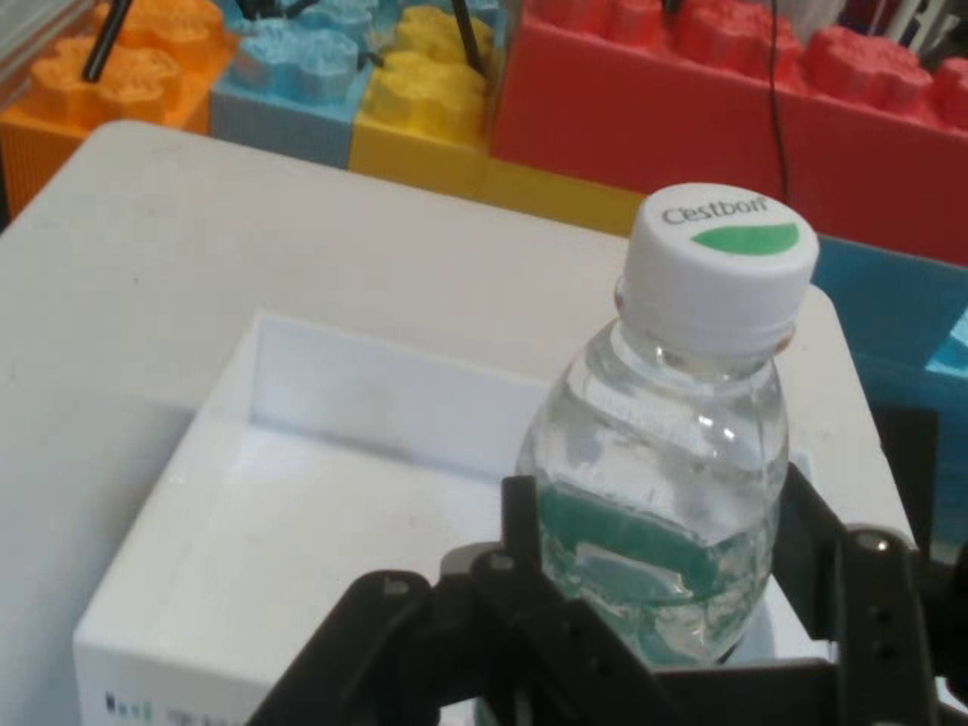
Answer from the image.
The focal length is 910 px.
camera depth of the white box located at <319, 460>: 49.9 cm.
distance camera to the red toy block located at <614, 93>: 94.5 cm.
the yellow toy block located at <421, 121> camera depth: 99.6 cm.
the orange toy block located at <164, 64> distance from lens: 90.5 cm.
